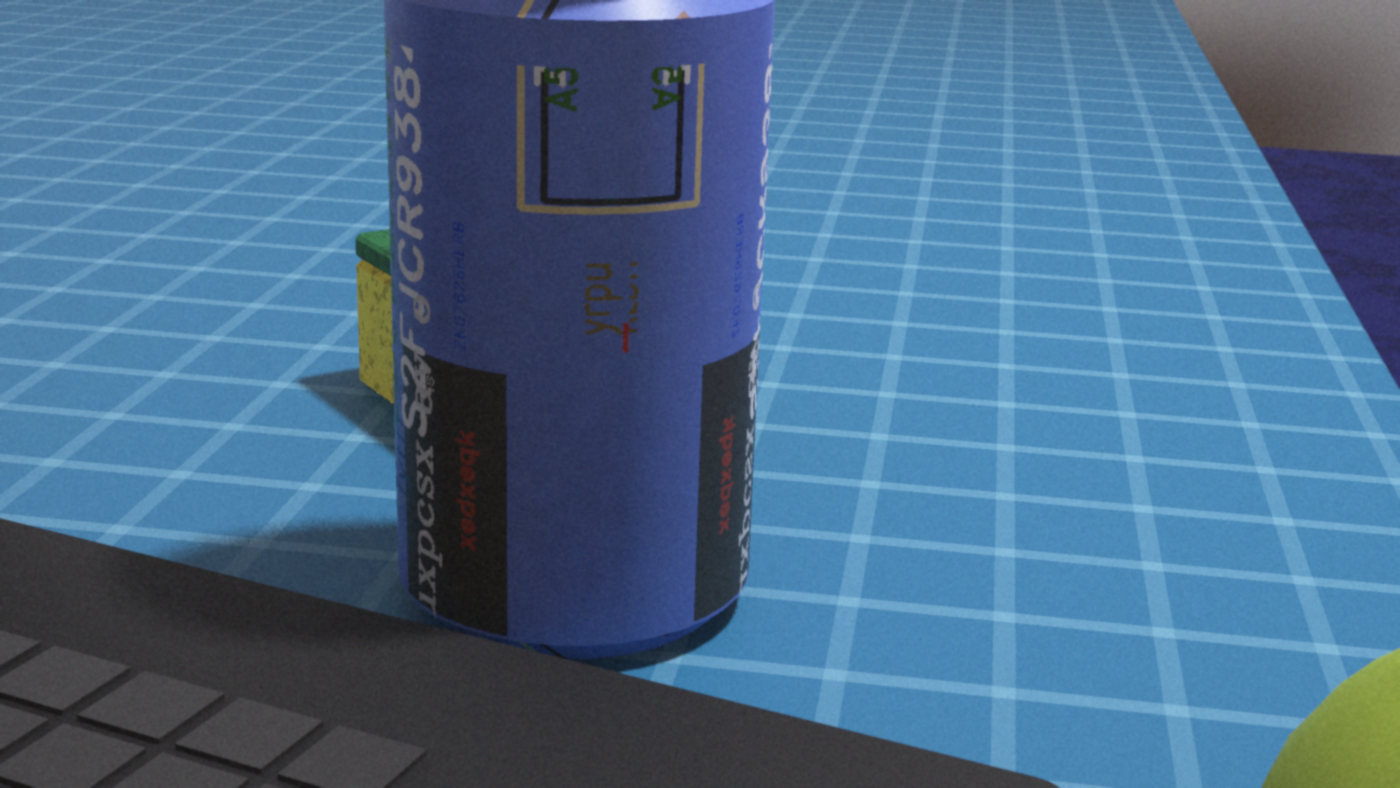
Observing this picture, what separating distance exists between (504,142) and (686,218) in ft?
0.109

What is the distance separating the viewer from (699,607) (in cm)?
34.3

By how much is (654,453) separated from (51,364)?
0.225m

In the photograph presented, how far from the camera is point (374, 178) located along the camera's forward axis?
680mm

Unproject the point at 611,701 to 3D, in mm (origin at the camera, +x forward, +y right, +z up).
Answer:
(303, -14, -50)

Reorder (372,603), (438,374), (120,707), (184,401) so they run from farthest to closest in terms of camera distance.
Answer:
(184,401) > (372,603) > (438,374) > (120,707)

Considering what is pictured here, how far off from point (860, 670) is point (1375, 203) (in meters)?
4.031

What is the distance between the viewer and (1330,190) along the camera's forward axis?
13.698ft

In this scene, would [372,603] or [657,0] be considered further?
[372,603]

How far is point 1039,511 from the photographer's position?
16.24 inches

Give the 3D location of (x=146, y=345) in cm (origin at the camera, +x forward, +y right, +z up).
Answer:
(49.8, -14.8, 1.3)

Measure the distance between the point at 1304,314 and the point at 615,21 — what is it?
1.079 feet

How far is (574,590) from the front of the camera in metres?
0.330

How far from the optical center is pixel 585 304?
31.2 centimetres

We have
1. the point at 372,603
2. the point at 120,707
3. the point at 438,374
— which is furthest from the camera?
the point at 372,603

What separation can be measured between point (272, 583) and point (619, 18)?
5.49 inches

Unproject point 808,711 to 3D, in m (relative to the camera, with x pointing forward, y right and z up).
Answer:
(0.326, 0.019, -0.056)

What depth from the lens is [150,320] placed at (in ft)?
1.700

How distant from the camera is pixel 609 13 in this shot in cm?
29.7

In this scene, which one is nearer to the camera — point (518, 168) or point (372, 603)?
point (518, 168)

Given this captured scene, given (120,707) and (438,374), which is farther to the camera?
(438,374)

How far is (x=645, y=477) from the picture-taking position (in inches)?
12.83

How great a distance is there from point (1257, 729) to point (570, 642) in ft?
0.400
